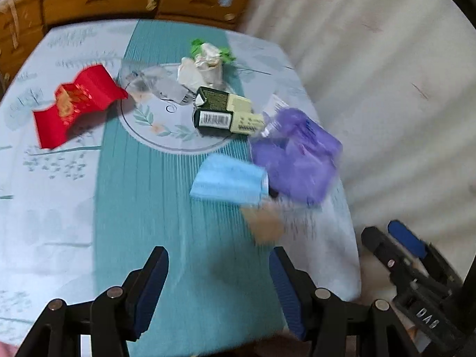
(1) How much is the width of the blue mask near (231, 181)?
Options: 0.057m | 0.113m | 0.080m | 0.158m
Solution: 0.057m
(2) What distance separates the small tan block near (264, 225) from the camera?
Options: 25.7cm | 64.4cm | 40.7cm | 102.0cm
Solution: 25.7cm
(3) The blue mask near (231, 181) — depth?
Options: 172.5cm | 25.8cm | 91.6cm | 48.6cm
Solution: 25.8cm
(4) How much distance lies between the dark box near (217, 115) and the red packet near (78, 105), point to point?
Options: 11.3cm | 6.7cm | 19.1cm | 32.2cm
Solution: 19.1cm
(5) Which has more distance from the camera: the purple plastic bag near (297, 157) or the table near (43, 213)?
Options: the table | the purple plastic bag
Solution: the purple plastic bag
